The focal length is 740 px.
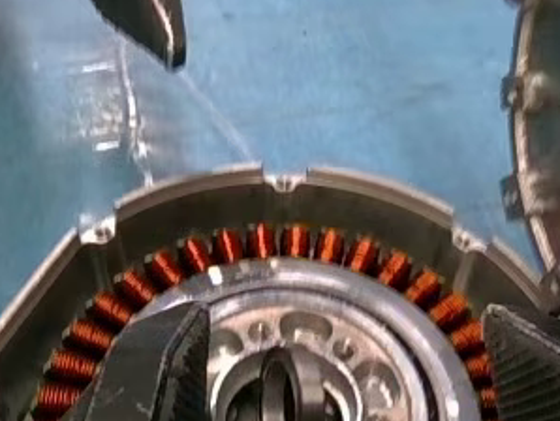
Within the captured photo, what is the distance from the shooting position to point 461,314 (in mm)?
123

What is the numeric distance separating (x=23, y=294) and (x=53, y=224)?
56 mm

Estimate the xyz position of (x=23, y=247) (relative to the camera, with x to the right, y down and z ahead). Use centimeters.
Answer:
(-5.7, 0.8, 16.2)

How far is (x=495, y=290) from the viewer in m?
0.124

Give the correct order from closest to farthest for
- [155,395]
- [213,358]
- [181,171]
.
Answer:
[155,395] < [213,358] < [181,171]

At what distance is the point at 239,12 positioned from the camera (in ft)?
0.733

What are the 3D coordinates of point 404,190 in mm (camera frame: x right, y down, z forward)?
(21, -3, 128)

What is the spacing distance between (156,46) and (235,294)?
0.046 meters

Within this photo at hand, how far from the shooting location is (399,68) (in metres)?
0.209

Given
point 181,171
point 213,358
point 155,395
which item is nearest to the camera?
point 155,395

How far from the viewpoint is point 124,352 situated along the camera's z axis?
0.089 metres

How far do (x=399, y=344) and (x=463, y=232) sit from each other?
2.5 centimetres

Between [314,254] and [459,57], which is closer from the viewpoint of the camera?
[314,254]

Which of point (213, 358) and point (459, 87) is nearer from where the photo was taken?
point (213, 358)

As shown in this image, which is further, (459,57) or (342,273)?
(459,57)

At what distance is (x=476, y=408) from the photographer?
10.8 centimetres

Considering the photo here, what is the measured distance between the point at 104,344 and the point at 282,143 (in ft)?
0.283

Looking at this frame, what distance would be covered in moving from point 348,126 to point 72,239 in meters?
0.094

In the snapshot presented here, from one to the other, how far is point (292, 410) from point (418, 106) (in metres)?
0.115

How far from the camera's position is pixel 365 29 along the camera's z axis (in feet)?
0.723

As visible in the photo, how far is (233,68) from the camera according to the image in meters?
0.207

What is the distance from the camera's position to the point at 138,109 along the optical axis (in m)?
0.192

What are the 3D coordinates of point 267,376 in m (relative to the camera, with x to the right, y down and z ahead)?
(-0.002, 0.025, 0.111)
